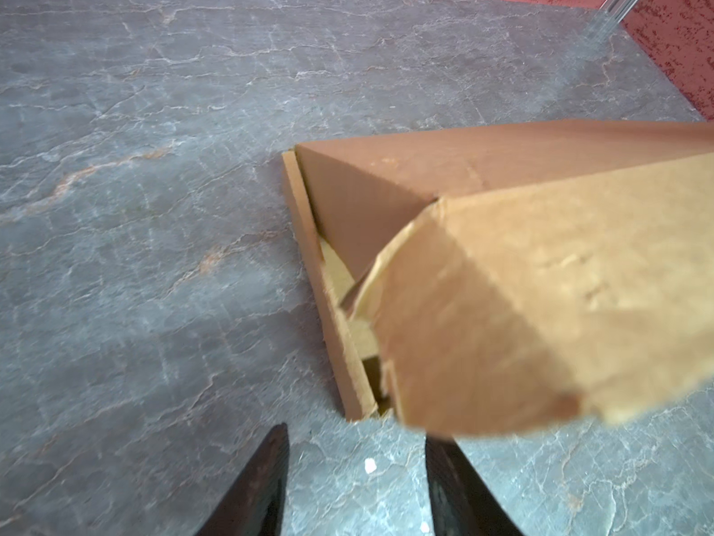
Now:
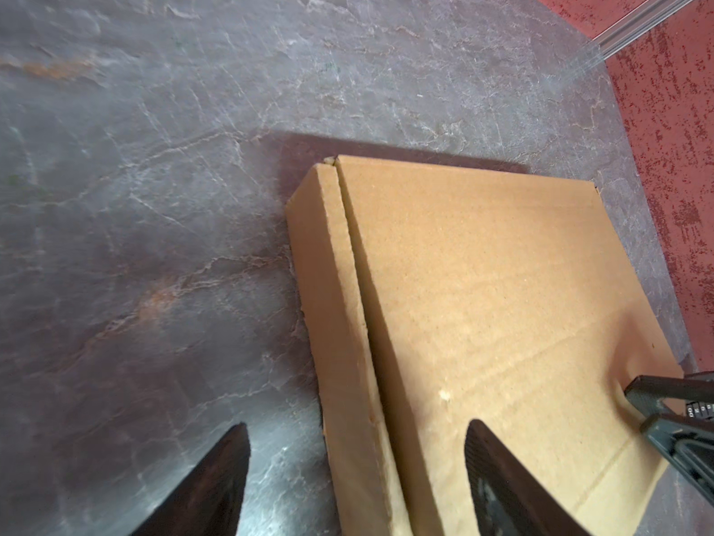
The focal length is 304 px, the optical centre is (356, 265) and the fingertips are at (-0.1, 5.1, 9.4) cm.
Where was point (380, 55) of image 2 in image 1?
[355, 90]
